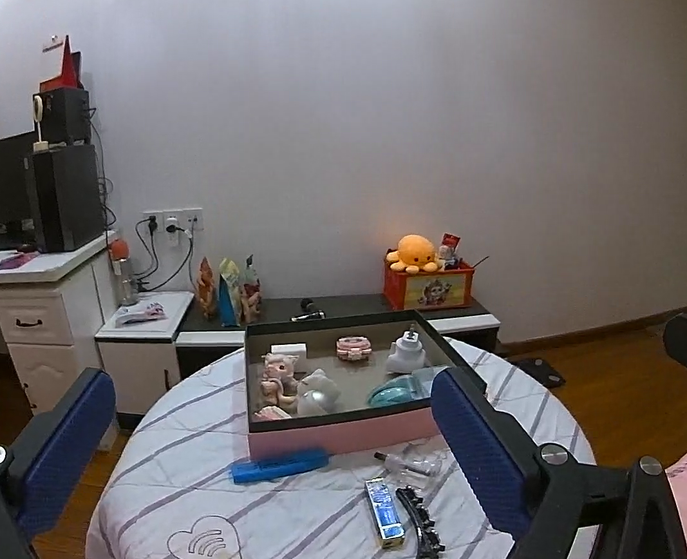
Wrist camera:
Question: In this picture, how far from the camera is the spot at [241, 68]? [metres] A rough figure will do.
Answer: 1.12 m

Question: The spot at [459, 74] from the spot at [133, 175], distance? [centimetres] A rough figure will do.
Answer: 118 cm

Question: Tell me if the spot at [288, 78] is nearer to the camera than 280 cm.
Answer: yes

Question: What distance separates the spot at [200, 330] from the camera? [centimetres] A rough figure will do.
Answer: 115 cm

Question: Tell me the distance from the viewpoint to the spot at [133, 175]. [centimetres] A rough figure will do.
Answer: 117 cm

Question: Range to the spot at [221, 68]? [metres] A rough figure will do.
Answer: 1.10 m

